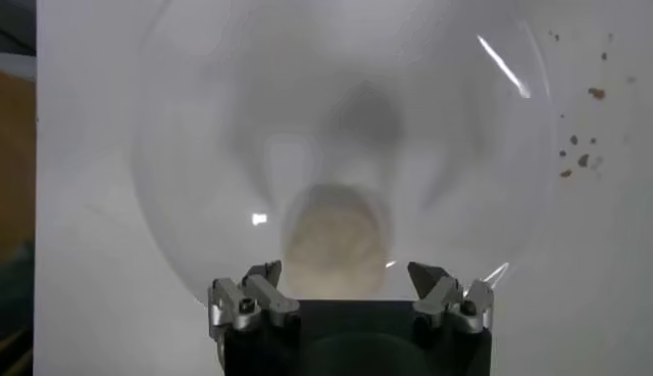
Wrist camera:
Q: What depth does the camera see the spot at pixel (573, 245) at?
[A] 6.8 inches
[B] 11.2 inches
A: [B]
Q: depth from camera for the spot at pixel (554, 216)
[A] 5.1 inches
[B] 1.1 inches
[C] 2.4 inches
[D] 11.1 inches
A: [D]
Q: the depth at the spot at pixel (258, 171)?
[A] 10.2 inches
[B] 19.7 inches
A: [A]
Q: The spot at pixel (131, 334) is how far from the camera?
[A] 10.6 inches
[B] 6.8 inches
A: [A]
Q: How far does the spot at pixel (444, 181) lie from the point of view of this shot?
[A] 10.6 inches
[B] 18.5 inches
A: [A]
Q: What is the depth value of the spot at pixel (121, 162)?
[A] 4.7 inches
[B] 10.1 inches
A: [B]
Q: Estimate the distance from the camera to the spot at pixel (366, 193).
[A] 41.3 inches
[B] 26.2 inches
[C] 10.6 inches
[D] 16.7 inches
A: [C]
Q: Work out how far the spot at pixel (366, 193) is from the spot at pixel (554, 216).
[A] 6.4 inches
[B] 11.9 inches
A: [A]
